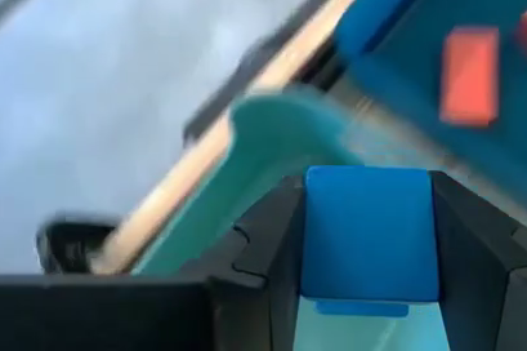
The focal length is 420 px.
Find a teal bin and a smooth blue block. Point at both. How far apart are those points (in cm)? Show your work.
Teal bin: at (293, 129), depth ≈ 23.7 cm
Smooth blue block: at (370, 254), depth ≈ 8.8 cm
Gap across the image ≈ 3.7 cm
Depth gap = 23.7 - 8.8 = 14.9 cm
Distance = sqrt(gap across the image^2 + depth gap^2) = sqrt(3.7^2 + 14.9^2) = 15.4 cm
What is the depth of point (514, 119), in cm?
26.8
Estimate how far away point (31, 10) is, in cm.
136.6
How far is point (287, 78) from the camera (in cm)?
27.8
